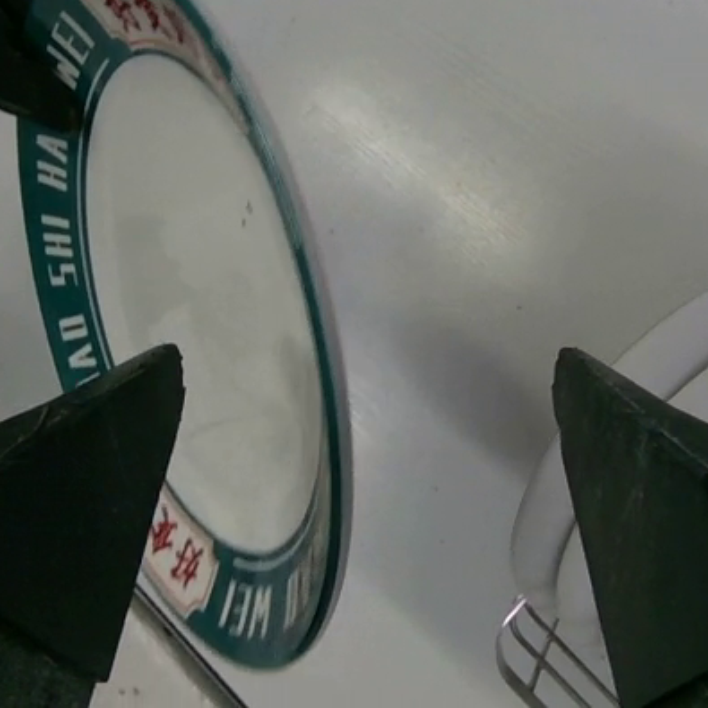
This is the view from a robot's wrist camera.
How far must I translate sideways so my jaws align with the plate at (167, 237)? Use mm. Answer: 66 mm to the left.
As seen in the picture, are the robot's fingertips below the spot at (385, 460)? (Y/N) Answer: N.
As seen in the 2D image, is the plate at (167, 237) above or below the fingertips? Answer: Above.
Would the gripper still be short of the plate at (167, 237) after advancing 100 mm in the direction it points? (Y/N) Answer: N.
